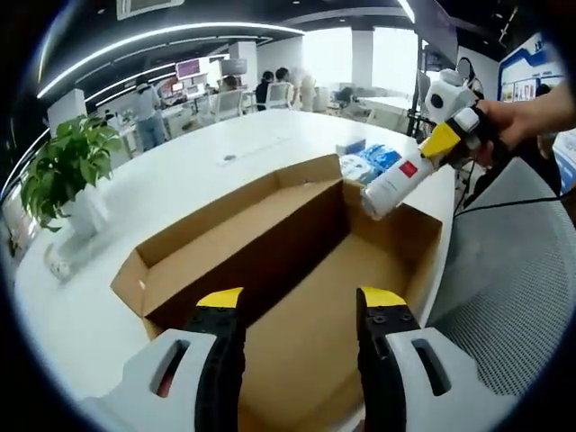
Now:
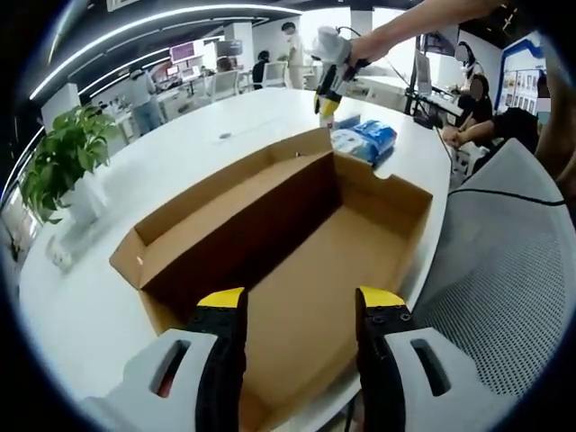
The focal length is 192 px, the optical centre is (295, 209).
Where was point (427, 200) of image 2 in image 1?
[437, 228]
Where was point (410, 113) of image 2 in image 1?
[412, 135]
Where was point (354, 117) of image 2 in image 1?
[359, 142]
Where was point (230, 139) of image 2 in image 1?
[235, 161]
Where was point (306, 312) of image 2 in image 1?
[315, 343]
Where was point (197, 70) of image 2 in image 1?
[202, 88]
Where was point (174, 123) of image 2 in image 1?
[177, 141]
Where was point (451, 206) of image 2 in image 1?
[457, 228]
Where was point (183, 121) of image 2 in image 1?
[186, 139]
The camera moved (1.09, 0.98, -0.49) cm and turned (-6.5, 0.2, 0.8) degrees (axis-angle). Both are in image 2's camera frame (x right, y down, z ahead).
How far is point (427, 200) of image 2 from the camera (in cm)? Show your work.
Match in image 1: (437, 228)
Lens distortion: too large to triangulate
Estimated depth ~ 19.1 cm
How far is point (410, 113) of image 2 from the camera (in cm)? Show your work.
Match in image 1: (412, 135)
Lens distortion: too large to triangulate
Estimated depth ~ 93.0 cm
